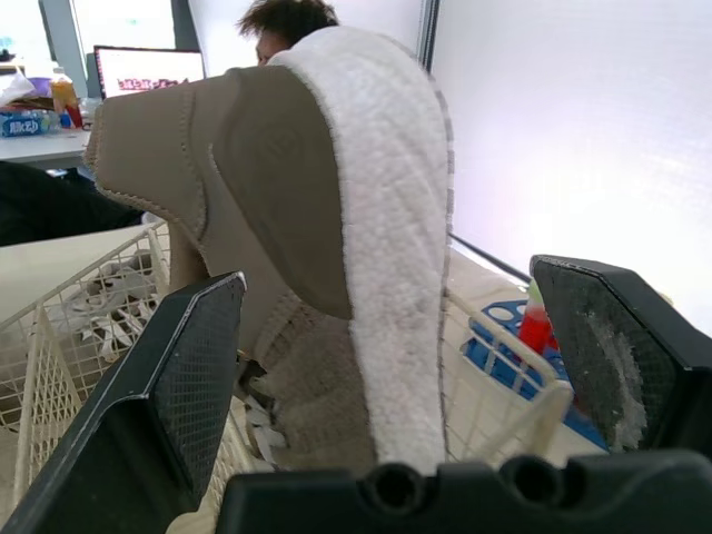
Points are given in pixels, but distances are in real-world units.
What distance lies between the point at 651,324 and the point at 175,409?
7.4cm

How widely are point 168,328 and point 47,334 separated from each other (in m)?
0.309

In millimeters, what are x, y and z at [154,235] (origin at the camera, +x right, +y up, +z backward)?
(-141, 22, -298)

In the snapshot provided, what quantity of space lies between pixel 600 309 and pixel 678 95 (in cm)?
68.7

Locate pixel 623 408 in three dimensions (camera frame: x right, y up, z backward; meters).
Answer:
(0.043, -0.023, -0.070)

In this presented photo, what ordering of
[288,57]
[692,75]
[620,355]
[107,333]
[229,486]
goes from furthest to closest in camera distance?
[692,75] → [107,333] → [288,57] → [620,355] → [229,486]

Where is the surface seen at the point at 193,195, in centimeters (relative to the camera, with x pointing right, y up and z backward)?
(-5.0, 2.2, -13.1)

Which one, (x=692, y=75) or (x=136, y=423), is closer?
(x=136, y=423)

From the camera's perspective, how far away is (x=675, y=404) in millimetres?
60

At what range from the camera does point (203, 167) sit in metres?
0.126

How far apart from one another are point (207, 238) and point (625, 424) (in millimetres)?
114

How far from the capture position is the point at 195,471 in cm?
7.0

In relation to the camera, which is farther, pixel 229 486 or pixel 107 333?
pixel 107 333

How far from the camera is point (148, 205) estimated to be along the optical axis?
5.41 inches

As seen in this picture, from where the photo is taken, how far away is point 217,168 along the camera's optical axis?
12.2cm

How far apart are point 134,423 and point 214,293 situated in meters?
0.031

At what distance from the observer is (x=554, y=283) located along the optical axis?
0.095 metres

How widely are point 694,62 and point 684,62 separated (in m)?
0.012

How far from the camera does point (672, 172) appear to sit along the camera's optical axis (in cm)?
61.1

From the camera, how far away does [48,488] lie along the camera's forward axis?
0.169ft

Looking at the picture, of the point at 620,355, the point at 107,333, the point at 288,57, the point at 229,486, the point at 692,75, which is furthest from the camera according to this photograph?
the point at 692,75

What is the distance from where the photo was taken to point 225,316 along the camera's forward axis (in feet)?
0.302

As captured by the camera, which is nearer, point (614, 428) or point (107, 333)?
point (614, 428)
